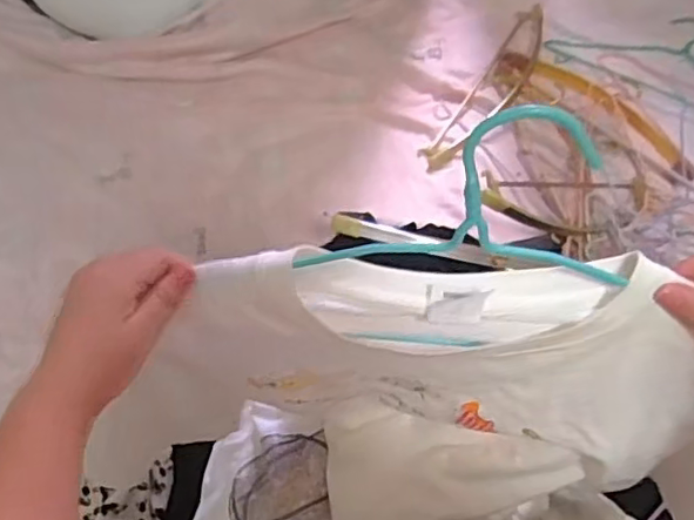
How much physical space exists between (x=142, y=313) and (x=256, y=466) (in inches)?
14.33

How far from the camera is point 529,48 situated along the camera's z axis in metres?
1.231

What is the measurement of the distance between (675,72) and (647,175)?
0.633ft

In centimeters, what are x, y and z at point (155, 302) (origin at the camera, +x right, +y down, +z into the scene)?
(-11.5, 2.6, 39.5)

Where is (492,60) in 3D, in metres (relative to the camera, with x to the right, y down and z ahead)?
(0.230, -0.324, 1.223)

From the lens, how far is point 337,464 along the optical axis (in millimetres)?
665

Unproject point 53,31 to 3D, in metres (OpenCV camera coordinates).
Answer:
(-0.513, -0.392, 1.178)

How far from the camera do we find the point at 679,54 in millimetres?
1209

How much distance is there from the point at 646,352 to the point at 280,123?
0.841m

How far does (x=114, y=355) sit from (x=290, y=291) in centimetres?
10.9

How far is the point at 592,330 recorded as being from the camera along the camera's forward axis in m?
0.417

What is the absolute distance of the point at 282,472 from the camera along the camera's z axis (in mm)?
678

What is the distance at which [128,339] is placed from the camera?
1.254ft

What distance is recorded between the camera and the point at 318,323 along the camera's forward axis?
0.426 meters

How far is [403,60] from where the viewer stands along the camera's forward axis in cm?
123.2

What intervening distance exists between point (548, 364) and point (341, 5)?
0.957 metres

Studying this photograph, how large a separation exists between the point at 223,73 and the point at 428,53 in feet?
1.142

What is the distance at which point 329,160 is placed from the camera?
3.783ft
